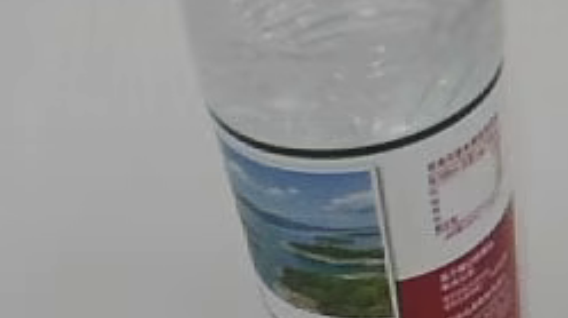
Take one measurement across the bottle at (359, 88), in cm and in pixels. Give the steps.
True span ≈ 5.8 cm
Endpoints: (204, 102), (500, 77)
Apparent span = √((500 − 204)² + (102 − 77)²) = 297 px
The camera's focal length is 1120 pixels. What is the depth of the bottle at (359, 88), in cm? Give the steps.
Distance from the camera = focal length × true span / apparent span = 1120 × 5.8 / 297 = 21.9 cm
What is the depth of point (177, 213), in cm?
40.2
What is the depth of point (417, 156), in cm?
21.3
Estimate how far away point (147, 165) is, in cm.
42.5
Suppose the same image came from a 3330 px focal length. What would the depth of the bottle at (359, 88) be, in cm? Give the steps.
Distance from the camera = focal length × true span / apparent span = 3330 × 5.8 / 297 = 65.0 cm
